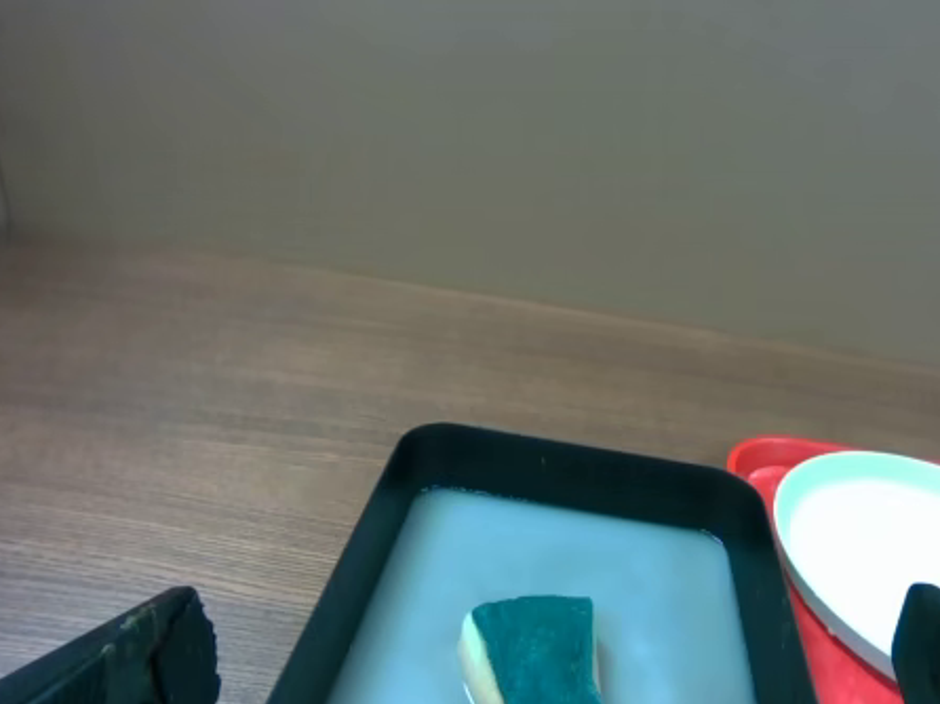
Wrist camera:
* **fingertip plane to the white plate at [888, 523]:** 25.4 cm
* **fingertip plane to the sponge:** 12.2 cm
* **fingertip plane to the black tray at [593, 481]:** 23.5 cm
* **the white plate at [888, 523] left or right of hand:** right
